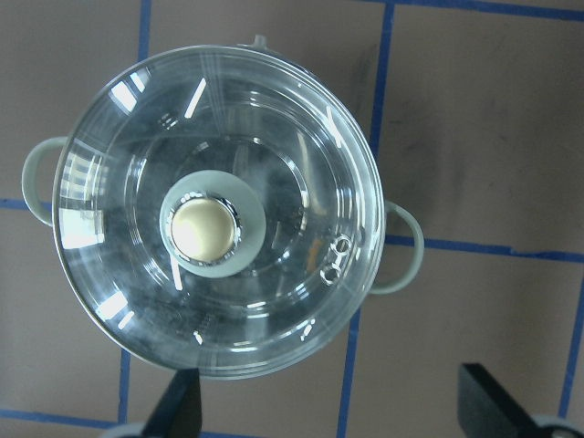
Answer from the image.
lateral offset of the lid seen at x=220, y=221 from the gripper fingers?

left 55 mm

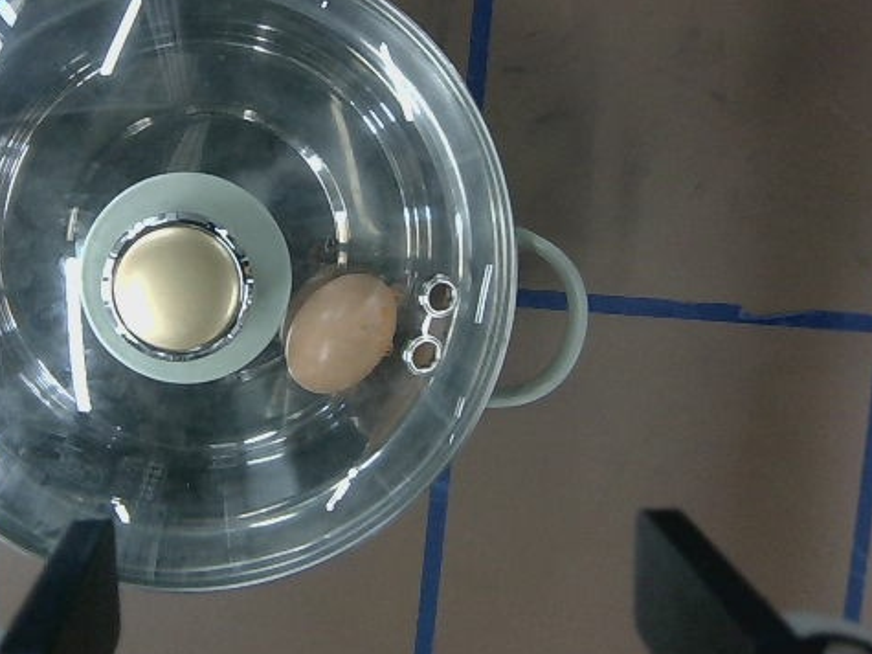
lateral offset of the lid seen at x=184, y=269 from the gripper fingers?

left 48 mm

